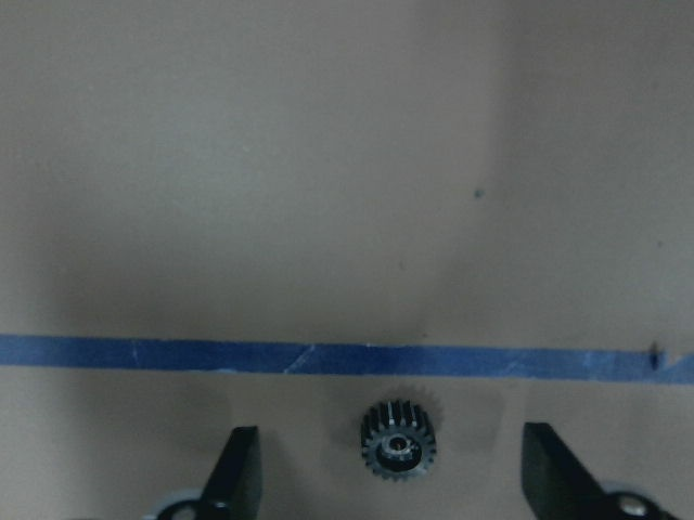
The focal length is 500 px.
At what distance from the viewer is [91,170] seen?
0.433 ft

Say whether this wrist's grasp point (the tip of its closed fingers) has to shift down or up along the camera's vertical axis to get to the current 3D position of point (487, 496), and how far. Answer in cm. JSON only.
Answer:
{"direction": "down", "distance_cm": 1.9}

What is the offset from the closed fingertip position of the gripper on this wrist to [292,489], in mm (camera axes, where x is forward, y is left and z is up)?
(1, 31, -15)

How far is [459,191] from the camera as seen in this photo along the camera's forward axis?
134 millimetres

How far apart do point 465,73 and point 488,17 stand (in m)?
0.014

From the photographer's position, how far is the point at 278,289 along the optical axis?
0.142 m

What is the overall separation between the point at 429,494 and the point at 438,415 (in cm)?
2.9

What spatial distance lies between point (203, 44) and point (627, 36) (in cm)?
10.4

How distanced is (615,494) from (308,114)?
0.114 metres

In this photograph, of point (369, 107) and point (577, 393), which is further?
point (577, 393)

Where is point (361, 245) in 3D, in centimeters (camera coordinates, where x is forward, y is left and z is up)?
(13.8, -0.3, 0.5)

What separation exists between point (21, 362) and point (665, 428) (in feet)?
0.643

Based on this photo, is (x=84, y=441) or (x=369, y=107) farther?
(x=84, y=441)

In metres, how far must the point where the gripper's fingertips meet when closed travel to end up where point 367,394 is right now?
0.021

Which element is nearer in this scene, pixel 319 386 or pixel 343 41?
pixel 343 41

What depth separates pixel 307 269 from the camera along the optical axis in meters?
0.140

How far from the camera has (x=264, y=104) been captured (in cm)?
12.7

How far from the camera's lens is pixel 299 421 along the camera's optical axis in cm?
15.4

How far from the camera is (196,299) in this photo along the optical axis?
14.2cm

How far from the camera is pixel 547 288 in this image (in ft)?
0.465

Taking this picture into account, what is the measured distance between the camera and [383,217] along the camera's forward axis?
0.136m

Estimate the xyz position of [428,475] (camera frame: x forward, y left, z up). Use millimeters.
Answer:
(160, -25, -68)

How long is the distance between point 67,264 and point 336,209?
0.076 meters

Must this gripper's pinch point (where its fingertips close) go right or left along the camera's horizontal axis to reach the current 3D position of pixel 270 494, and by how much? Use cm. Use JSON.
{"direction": "left", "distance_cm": 3.8}

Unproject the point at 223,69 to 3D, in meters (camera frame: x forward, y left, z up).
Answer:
(0.125, 0.031, 0.048)
